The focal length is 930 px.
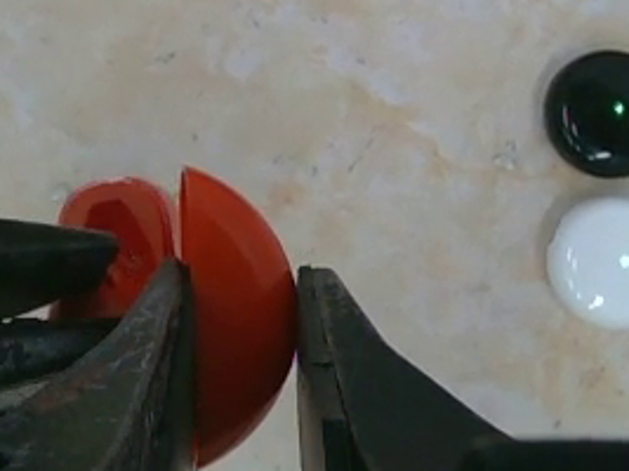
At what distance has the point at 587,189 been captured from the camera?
36.0 cm

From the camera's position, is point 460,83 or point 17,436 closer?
point 17,436

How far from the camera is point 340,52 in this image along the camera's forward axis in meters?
0.359

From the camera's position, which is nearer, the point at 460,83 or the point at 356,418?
the point at 356,418

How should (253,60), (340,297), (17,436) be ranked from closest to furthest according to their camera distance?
(17,436) → (340,297) → (253,60)

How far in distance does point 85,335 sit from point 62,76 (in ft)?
0.822

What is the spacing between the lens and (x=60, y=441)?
0.080 meters

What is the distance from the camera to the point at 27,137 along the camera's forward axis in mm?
351

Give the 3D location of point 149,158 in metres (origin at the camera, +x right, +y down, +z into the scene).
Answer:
(-0.063, -0.030, 0.352)

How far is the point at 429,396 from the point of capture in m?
0.094

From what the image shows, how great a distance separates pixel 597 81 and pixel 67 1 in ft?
0.677

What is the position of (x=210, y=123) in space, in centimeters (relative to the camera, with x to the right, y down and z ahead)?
(-4.0, -4.4, 35.5)

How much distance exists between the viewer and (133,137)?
13.89 inches

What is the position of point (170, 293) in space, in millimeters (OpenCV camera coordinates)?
(-20, 8, 127)

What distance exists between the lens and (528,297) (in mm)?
356

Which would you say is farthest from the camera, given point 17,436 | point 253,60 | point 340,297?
point 253,60

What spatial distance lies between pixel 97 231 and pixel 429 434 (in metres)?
0.081

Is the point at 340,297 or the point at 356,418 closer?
the point at 356,418

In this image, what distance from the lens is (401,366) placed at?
0.101 metres

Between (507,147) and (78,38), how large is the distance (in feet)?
0.567

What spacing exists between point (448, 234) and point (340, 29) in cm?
9.0

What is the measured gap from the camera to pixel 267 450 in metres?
0.348

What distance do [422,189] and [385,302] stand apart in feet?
0.149
